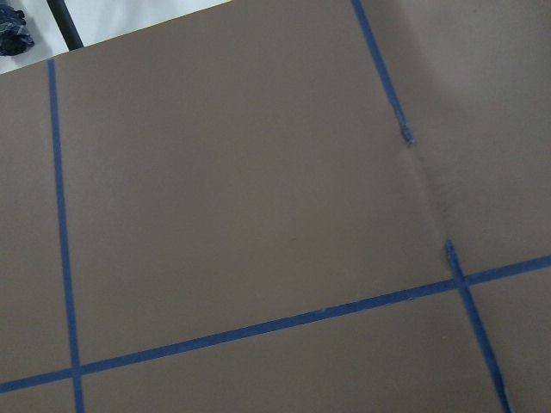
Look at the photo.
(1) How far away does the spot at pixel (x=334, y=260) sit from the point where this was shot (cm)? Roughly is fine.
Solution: About 41 centimetres.
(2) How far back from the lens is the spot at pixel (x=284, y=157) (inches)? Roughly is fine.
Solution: About 17 inches.
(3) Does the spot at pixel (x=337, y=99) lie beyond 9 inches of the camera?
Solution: Yes.
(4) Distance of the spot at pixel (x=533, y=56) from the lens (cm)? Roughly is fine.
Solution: About 42 centimetres.
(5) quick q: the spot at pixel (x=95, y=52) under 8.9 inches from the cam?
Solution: No.
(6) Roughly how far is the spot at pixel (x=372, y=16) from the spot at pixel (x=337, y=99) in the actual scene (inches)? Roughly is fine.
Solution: About 4 inches.
